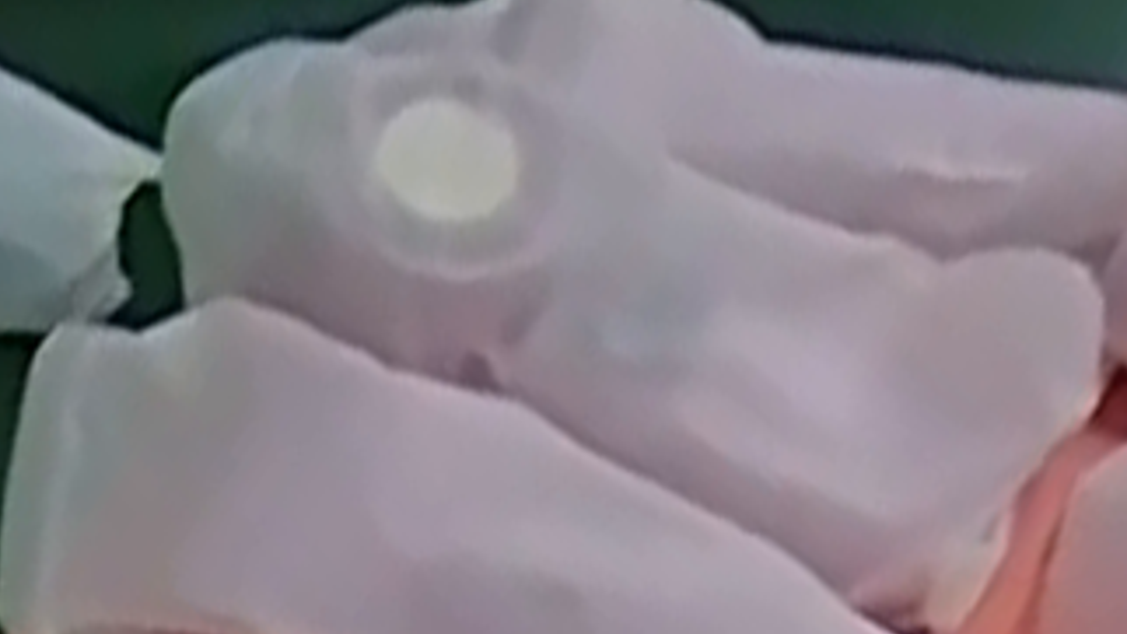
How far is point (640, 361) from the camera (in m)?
0.53
